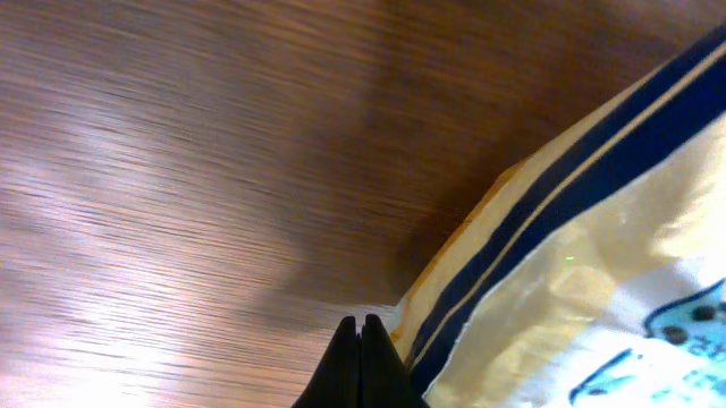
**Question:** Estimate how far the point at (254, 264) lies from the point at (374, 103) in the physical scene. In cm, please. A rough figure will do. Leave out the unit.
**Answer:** 6

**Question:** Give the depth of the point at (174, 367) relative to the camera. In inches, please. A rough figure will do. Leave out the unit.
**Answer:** 5

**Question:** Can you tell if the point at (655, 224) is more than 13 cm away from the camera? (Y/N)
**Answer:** N

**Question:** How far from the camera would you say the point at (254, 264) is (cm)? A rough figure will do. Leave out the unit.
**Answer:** 10

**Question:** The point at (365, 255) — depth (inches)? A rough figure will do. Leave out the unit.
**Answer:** 4

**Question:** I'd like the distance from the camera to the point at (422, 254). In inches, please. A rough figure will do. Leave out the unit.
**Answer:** 4

